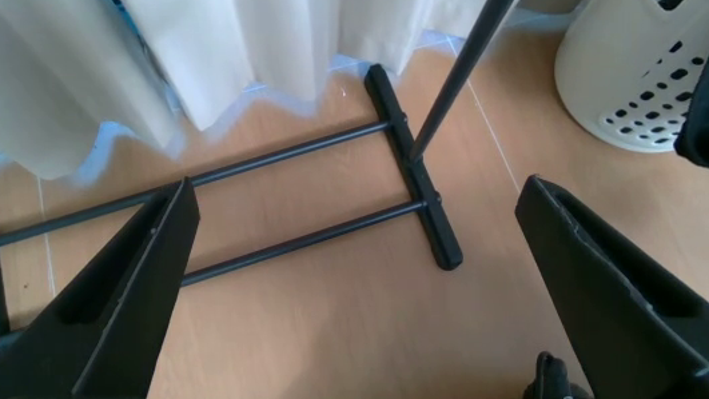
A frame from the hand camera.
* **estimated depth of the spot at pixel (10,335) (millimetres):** 661
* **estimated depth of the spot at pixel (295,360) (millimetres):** 706
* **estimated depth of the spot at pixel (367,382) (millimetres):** 705
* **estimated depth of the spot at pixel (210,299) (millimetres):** 725
